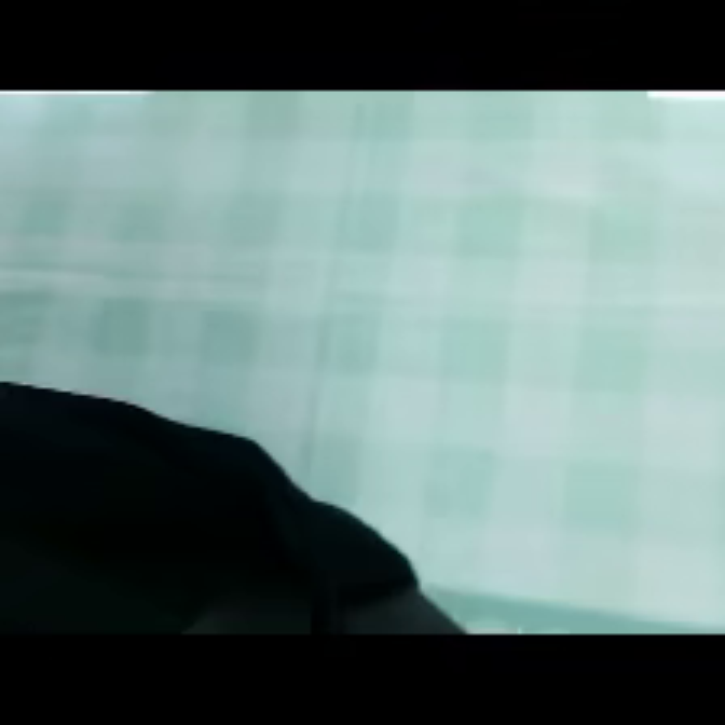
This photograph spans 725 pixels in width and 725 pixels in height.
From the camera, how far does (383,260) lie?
19.20 inches

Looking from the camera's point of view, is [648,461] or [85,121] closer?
[648,461]

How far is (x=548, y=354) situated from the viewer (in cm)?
45.2

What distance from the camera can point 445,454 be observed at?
1.487ft

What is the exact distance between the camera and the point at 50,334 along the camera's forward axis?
1.739 ft

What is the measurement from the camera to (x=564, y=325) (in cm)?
45.3

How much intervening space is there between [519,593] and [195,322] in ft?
0.890

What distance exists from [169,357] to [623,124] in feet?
1.079

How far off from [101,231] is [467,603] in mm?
359

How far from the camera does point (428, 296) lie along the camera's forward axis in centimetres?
47.6

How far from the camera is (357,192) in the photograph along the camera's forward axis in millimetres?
502

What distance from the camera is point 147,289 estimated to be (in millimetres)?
521

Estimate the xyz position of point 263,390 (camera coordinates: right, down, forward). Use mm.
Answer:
(-34, -8, 488)

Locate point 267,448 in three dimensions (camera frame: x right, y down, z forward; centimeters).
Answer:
(-3.1, 2.9, 47.9)

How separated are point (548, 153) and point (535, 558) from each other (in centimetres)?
25.5

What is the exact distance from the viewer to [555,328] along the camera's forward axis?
454 millimetres

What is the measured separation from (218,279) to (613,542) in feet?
0.986

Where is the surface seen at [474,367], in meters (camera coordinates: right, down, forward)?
(0.099, -0.022, 0.461)

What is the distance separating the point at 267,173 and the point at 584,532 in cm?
31.5

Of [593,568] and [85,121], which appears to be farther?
[85,121]
